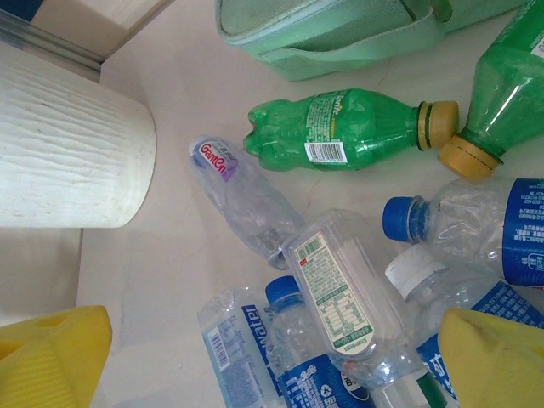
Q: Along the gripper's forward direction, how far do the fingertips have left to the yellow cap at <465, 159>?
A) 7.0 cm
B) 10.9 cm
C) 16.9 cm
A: B)
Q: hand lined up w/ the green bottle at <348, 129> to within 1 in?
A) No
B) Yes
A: A)
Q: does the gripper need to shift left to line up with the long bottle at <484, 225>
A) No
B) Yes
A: A)
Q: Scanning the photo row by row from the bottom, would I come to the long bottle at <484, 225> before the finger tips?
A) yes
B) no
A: B)
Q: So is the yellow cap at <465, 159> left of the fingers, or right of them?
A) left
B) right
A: B)
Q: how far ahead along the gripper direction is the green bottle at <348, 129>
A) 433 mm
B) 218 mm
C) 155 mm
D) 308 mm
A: C)
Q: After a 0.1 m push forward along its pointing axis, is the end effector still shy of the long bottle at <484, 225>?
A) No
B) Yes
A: A)
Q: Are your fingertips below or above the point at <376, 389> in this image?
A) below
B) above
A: B)
